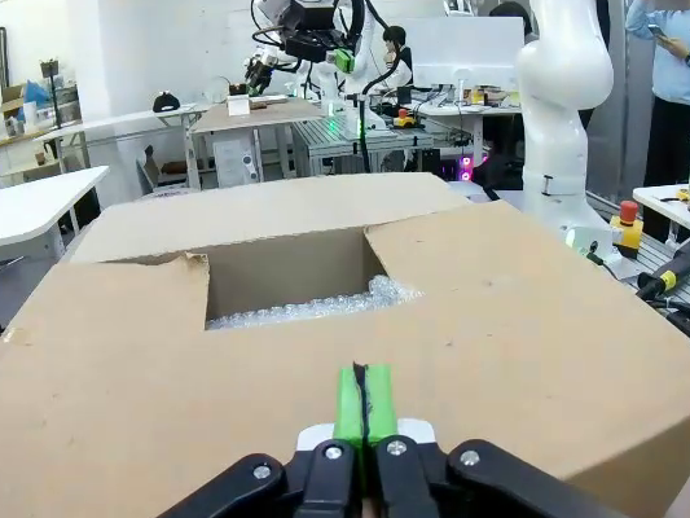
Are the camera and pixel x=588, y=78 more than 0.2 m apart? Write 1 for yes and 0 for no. 1
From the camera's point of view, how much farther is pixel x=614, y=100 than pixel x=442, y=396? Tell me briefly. Pixel x=614, y=100 sits 2.993 m further back.
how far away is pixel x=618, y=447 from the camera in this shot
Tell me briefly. Estimated at 0.139 m.
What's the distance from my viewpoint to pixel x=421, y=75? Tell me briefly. Looks like 2.323 m.
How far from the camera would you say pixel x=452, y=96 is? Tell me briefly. Close to 2.363 m.
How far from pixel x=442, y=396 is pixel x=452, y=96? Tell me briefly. Just about 2.436 m.
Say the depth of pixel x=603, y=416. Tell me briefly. Pixel x=603, y=416 sits about 0.153 m away.
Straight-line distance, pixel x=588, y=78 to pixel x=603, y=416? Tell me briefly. ~0.577 m
